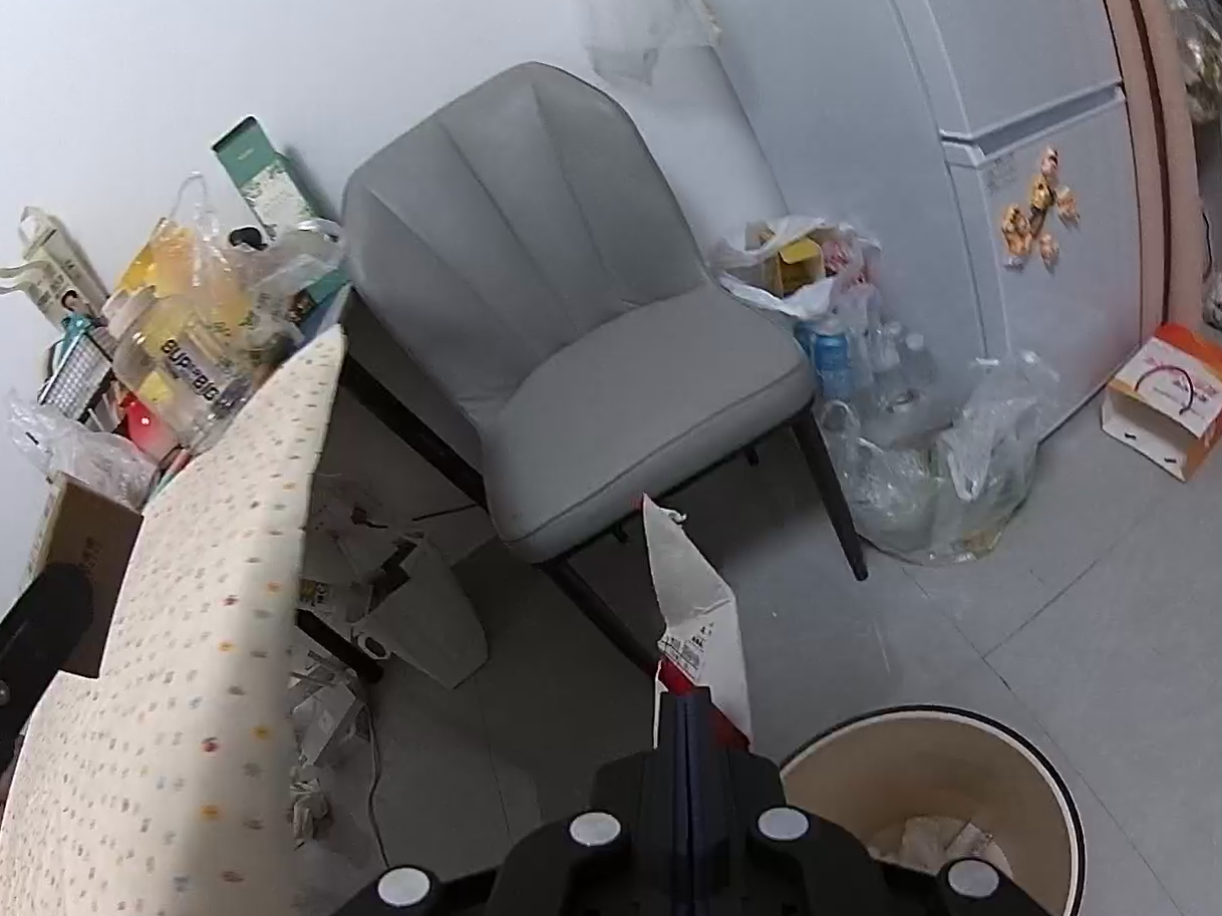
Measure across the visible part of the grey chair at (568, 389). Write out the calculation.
Physical size ≈ 42.7 cm
Edges: (479, 441), (731, 297)
Size in pixels = √((731 − 479)² + (441 − 297)²) = 290 px
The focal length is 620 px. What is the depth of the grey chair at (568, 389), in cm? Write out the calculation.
Distance = focal length × physical size ÷ size in pixels = 620 × 42.7 ÷ 290 = 91.3 cm
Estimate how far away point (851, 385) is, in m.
0.895
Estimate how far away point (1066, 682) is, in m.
0.717
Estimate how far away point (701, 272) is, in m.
0.878
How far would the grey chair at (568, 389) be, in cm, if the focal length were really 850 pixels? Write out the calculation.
Distance = focal length × physical size ÷ size in pixels = 850 × 42.7 ÷ 290 = 125.2 cm
